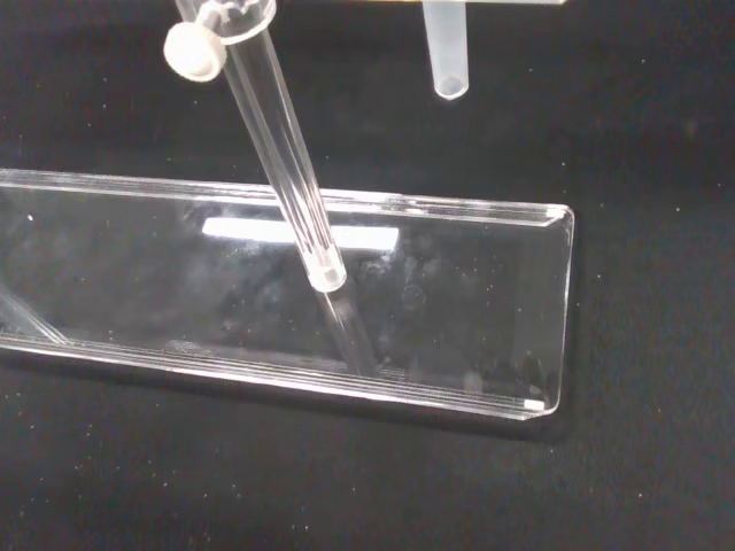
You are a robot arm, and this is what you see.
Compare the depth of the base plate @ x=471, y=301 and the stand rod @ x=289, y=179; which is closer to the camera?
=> The stand rod is in front.
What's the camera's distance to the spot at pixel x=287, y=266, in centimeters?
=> Its depth is about 31.2 centimeters.
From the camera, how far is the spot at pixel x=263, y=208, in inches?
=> Depth: 13.2 inches.
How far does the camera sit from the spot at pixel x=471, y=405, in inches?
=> The depth is 10.4 inches.
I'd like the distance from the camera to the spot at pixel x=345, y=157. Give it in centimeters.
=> 34.8 centimeters from the camera.
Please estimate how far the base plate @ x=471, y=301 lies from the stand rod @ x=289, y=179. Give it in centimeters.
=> Roughly 9.4 centimeters in a straight line.
